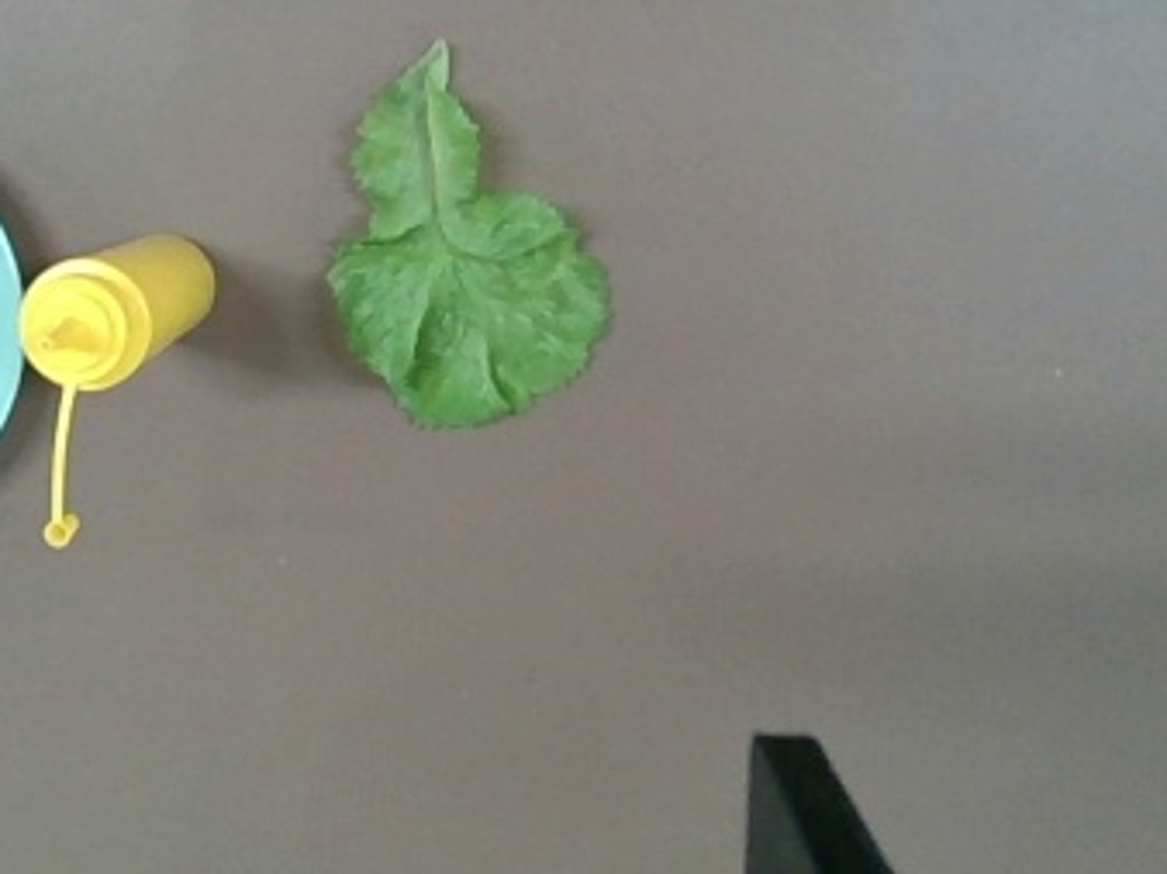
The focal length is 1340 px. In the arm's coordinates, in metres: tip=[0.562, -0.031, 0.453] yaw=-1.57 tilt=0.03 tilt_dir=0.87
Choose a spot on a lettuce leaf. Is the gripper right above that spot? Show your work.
Lettuce leaf: pixel (474, 305)
Where the gripper would land: (450, 319)
Offset right in the image ≈ 0.011 m
Offset up in the image ≈ 0.006 m
Image right, in the arm's axes = (cos(yaw), sin(yaw)) = (cos(-1.57), sin(-1.57)) = (0.001, -1.000)
Image up, in the arm's axes = (-sin(yaw), cos(yaw)) = (1.000, 0.001)
Move = offset right * image right + offset up * image up = 0.011 * (0.001, -1.000) + 0.006 * (1.000, 0.001) = (0.006, -0.011) m
Target = tip + move = (0.562, -0.031) + (0.006, -0.011) = (0.568, -0.042) m
Distance to move = sqrt(0.006^2 + (-0.011)^2) = 0.013 m
Lined up (within 0.02 m)? 0.013 < 0.02, so yes
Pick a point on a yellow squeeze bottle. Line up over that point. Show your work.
Yellow squeeze bottle: pixel (98, 316)
Where the gripper would land: (450, 319)
Offset right in the image ≈ -0.119 m
Offset up in the image ≈ 0.020 m
Image right, in the arm's axes = (cos(yaw), sin(yaw)) = (cos(-1.57), sin(-1.57)) = (0.001, -1.000)
Image up, in the arm's axes = (-sin(yaw), cos(yaw)) = (1.000, 0.001)
Move = offset right * image right + offset up * image up = -0.119 * (0.001, -1.000) + 0.020 * (1.000, 0.001) = (0.020, 0.119) m
Target = tip + move = (0.562, -0.031) + (0.020, 0.119) = (0.582, 0.088) m
Distance to move = sqrt(0.020^2 + 0.119^2) = 0.121 m
Lined up before moving (within 0.02 m)? 0.121 >= 0.02, so no
